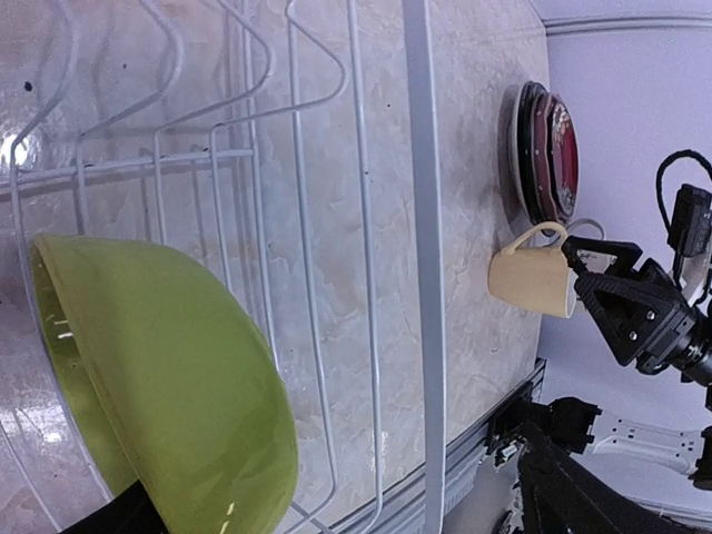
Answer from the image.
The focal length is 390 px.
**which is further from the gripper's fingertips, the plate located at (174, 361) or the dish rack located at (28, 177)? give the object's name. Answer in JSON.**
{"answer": "dish rack"}

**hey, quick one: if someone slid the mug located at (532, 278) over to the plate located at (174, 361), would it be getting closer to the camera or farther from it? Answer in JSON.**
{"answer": "closer"}

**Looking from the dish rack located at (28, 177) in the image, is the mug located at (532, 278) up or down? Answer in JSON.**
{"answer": "down"}

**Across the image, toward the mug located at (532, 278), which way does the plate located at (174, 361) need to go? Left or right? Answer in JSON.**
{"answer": "right"}

